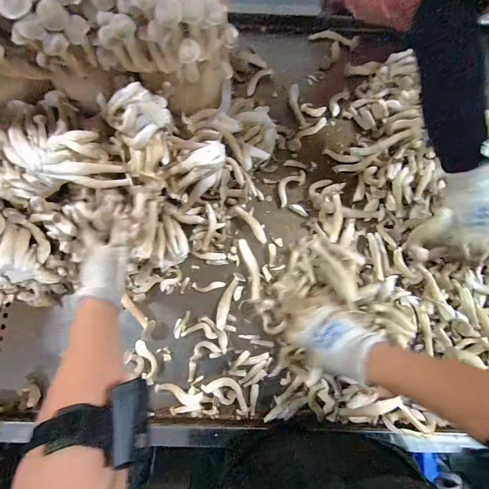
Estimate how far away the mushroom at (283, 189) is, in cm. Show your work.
Edges: (304, 172), (280, 205)
True size ~ 8.1 cm
Size in pixels = sqrt((304 - 280)**2 + (205 - 172)**2) = 41 px
Focal length ~ 270 px
Distance from the camera = focal length * true size / size in pixels = 270 * 8.1 / 41 = 53.3 cm
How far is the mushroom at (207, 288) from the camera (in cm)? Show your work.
Edges: (191, 287), (225, 285)
True size ~ 6.3 cm
Size in pixels = sqrt((225 - 191)**2 + (287 - 285)**2) = 34 px
Distance from the camera = focal length * true size / size in pixels = 270 * 6.3 / 34 = 50.0 cm
